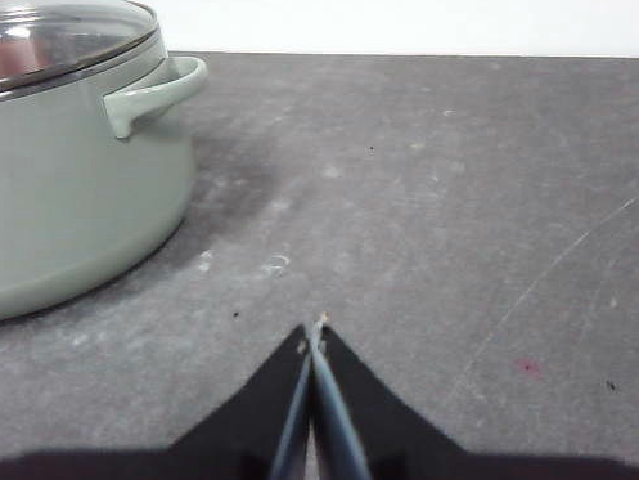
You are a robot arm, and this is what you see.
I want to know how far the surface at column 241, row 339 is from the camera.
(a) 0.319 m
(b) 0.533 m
a
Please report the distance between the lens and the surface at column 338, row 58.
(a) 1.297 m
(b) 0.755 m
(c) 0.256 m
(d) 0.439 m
b
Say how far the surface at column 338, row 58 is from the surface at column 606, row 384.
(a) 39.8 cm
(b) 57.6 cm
b
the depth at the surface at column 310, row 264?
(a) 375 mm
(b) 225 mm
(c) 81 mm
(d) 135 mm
a
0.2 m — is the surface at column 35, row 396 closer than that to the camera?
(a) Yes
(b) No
b
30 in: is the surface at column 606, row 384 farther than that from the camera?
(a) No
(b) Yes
a
